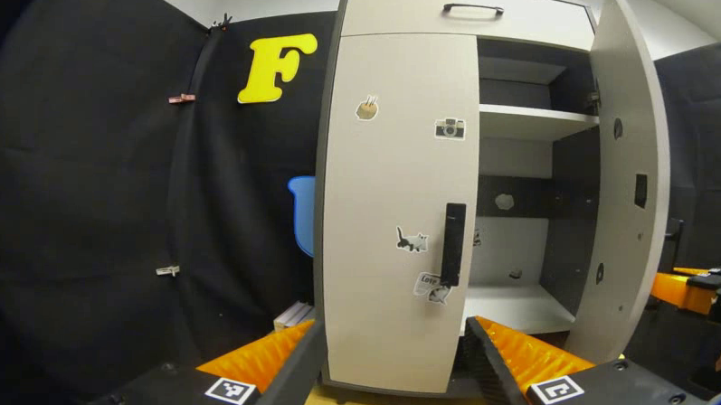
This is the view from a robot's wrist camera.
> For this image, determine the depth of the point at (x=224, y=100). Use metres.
about 0.973 meters
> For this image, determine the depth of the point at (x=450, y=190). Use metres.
about 0.443 meters
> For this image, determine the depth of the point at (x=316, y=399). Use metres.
about 0.582 meters
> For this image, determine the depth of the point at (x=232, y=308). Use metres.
about 1.039 meters
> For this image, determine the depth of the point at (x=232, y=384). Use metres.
about 0.079 meters
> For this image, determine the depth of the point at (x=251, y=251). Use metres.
about 0.997 meters
